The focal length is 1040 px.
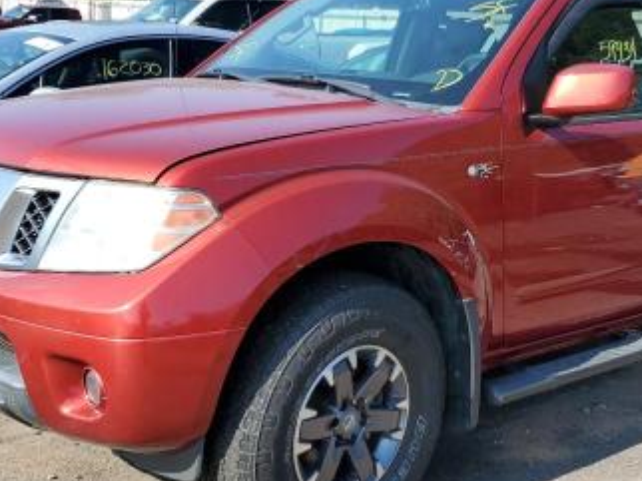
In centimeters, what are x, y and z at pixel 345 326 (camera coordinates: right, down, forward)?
(8, 26, 310)

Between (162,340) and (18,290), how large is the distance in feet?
1.54

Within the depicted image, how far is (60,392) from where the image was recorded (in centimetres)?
293

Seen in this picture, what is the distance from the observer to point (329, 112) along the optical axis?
11.2 feet

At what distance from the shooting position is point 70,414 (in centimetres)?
292

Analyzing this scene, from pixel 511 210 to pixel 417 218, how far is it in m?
0.49

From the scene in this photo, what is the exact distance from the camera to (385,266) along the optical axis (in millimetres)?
3424

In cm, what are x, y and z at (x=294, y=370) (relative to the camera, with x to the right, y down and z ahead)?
(-8, 38, 301)

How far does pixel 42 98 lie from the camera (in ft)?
12.6

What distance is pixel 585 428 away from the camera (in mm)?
4513

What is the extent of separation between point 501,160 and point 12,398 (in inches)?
68.6

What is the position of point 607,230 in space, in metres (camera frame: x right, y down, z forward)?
(1.11, -0.04, 3.93)

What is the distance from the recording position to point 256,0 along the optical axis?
14123 mm

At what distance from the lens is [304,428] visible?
312 centimetres

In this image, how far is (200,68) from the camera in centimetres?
457

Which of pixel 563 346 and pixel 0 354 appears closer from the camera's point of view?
pixel 0 354

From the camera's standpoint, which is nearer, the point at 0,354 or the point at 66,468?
the point at 0,354

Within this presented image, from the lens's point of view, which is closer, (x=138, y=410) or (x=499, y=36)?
(x=138, y=410)

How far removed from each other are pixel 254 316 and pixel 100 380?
1.46 feet

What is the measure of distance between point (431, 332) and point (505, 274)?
41 centimetres

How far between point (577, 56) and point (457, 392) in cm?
136
